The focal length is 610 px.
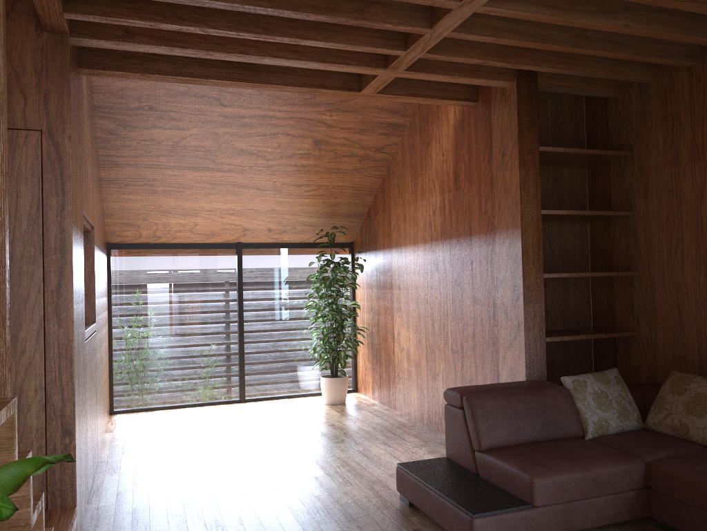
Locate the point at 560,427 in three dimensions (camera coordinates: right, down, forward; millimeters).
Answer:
(1005, 809, 3125)

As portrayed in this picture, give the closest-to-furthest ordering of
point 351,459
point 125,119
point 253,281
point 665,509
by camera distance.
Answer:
point 665,509
point 351,459
point 125,119
point 253,281

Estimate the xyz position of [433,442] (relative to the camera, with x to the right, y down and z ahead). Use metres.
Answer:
(0.49, 1.22, 4.32)

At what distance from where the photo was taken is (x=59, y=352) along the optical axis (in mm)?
2720

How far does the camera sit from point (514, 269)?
12.0ft

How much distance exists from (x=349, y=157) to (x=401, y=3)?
2.51 m

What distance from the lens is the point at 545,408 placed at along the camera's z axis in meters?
3.15

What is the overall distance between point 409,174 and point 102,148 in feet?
7.83

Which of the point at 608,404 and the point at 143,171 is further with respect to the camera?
the point at 143,171

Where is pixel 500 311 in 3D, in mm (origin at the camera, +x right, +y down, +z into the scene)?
(852, 263, 3795)

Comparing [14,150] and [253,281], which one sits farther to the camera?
[253,281]

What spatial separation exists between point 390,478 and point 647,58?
272cm

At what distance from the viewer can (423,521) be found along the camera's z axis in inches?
114

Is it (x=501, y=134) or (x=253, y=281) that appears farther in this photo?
(x=253, y=281)

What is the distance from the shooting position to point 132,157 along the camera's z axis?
4752 mm

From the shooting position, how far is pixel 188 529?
2.87m

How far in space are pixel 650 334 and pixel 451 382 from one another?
53.8 inches

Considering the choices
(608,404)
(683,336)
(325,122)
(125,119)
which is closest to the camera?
(608,404)

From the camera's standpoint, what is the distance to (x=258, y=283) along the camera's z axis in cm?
607

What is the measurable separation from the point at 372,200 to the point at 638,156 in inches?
102

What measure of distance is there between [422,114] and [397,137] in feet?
1.39

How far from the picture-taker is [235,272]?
599cm

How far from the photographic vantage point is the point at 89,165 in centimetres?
377
